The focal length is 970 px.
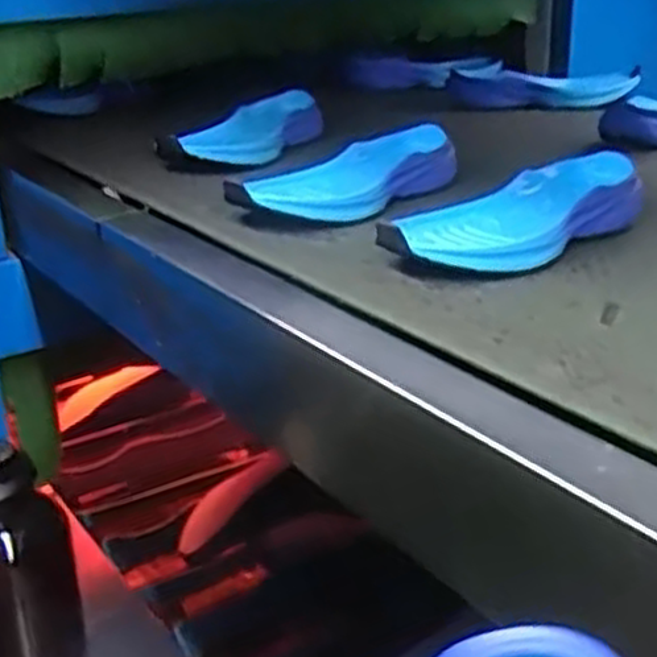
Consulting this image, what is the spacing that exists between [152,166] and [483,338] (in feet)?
1.713

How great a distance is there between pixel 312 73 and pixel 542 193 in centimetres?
68.2

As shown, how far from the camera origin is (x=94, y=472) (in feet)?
4.590

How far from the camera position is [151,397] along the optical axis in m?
1.565

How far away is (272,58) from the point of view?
4.154 ft

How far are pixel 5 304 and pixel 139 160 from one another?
23.0 centimetres

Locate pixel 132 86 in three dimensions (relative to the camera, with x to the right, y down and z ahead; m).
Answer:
(-0.238, -0.294, 1.193)

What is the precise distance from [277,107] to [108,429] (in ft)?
2.077

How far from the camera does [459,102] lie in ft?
4.089

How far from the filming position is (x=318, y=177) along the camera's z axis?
835 millimetres

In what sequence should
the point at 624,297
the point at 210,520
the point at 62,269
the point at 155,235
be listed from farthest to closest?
the point at 210,520, the point at 62,269, the point at 155,235, the point at 624,297

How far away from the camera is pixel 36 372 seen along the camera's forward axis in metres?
1.117

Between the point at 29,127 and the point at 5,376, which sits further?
the point at 29,127

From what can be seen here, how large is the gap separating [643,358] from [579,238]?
0.204 m

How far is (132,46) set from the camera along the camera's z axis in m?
1.111

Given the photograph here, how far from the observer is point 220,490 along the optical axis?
1205 millimetres

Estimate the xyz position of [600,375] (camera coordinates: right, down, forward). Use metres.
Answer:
(0.139, 0.024, 0.492)

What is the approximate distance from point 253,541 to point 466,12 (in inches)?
28.88

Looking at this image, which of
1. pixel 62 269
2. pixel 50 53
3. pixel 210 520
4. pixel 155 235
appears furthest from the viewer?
pixel 210 520

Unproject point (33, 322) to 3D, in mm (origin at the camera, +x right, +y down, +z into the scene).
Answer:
(-327, -6, 1084)

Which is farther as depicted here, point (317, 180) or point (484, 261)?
point (317, 180)

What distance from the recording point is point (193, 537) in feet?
3.902
